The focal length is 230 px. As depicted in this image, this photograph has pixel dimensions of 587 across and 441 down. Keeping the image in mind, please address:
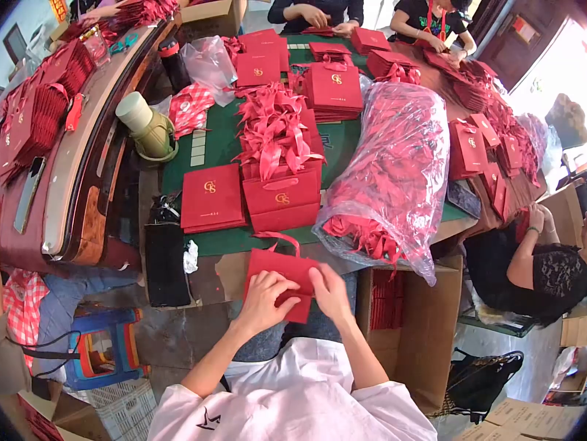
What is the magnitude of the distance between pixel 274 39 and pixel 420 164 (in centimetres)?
63.4

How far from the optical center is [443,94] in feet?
2.38

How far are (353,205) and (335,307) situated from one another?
0.19 meters

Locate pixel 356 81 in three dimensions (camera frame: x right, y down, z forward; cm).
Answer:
(18.0, -39.9, 54.4)

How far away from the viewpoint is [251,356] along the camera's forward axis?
1.481ft

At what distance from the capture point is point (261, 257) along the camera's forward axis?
0.46 meters

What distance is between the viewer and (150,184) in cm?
52.4

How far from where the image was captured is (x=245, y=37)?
60.5 cm

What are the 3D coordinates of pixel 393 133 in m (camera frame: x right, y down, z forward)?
(0.237, -0.205, 0.468)

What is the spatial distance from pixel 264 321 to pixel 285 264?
0.416ft

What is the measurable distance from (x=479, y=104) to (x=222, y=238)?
3.940 ft

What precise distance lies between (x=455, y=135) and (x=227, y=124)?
0.66 meters

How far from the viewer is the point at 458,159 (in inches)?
20.22

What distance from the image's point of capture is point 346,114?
1.882ft

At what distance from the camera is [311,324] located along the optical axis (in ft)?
1.75

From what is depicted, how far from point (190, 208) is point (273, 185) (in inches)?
7.94

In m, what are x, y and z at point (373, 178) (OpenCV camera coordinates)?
(0.172, -0.091, 0.463)

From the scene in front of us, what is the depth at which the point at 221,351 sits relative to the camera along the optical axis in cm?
34.7

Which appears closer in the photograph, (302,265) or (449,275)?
(302,265)

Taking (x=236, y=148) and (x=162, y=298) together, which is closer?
(x=162, y=298)
